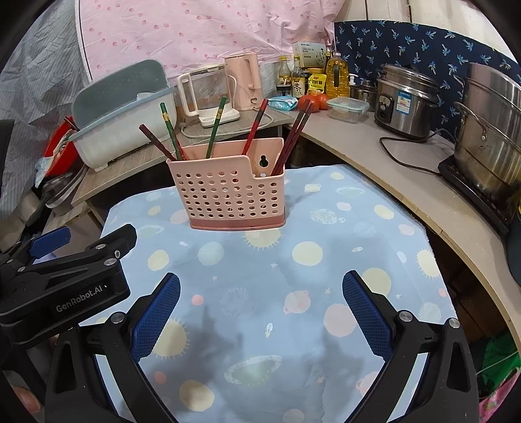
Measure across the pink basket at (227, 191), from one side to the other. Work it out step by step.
Real span: about 16.0 cm
Opposite edges: (224, 141), (229, 230)
Span in pixels = sqrt((229 - 224)^2 + (230 - 141)^2) = 89 px
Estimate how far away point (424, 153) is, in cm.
48.3
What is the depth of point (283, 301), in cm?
26.5
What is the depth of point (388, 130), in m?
0.597
